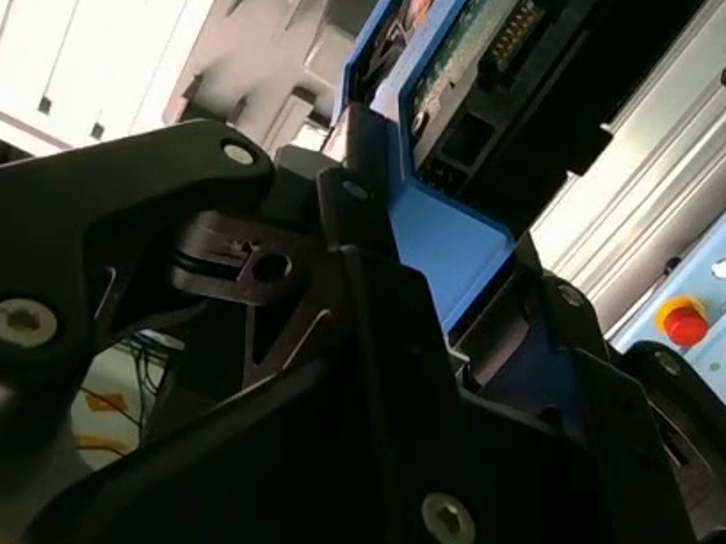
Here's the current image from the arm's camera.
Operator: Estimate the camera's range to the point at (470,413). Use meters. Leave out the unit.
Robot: 0.089
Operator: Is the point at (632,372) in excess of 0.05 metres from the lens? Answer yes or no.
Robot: Yes
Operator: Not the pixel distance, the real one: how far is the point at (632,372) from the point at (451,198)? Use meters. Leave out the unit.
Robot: 0.044
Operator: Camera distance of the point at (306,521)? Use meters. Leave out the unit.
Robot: 0.069
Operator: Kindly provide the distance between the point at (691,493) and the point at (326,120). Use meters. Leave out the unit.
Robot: 0.409
